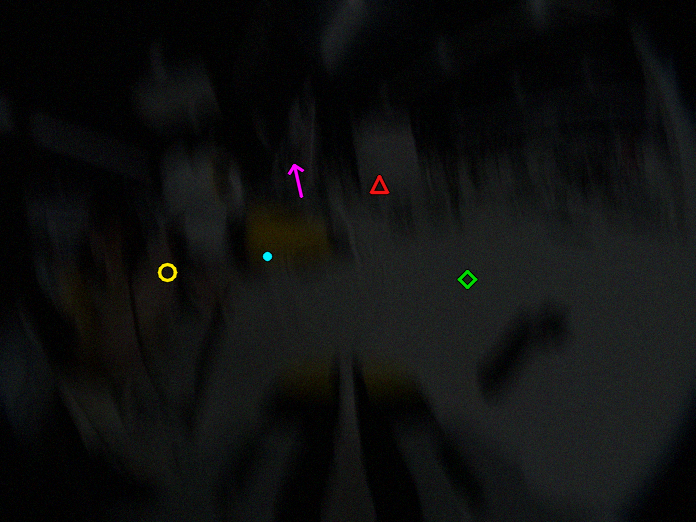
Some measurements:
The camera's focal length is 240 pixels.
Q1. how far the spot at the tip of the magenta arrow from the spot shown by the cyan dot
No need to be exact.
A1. 82 cm.

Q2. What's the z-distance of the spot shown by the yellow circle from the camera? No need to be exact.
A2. 18 cm.

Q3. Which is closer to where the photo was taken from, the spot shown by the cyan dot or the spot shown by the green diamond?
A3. The spot shown by the cyan dot.

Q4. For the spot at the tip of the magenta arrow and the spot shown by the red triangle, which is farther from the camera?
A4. The spot shown by the red triangle.

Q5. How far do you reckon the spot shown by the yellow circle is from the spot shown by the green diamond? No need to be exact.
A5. 36 cm.

